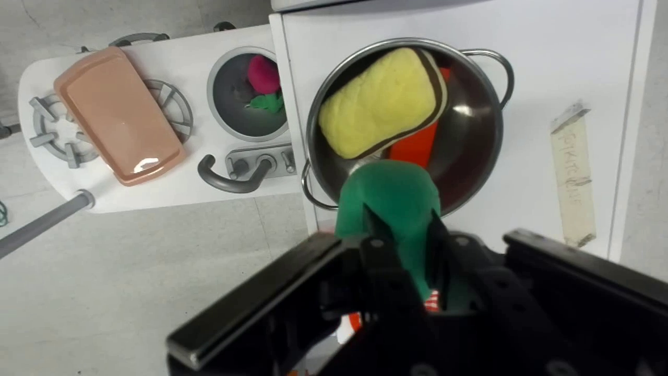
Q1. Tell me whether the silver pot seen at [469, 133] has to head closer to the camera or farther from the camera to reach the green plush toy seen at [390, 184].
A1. closer

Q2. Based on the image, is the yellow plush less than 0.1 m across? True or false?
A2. true

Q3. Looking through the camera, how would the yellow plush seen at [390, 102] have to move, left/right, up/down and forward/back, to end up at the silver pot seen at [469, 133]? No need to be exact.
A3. right 0.05 m, then down 0.02 m, then forward 0.02 m

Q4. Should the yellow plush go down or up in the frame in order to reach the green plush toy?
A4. down

